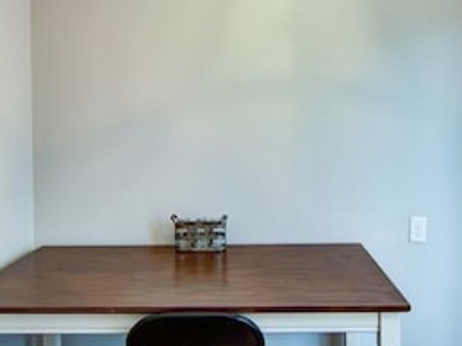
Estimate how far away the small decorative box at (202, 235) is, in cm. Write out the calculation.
Endpoints: (173, 233), (227, 233)
True size ≈ 24.1 cm
Apparent size = 227 - 173 = 54 px
Focal length ≈ 570 px
Depth = focal length * true size / apparent size = 570 * 24.1 / 54 = 254.4 cm
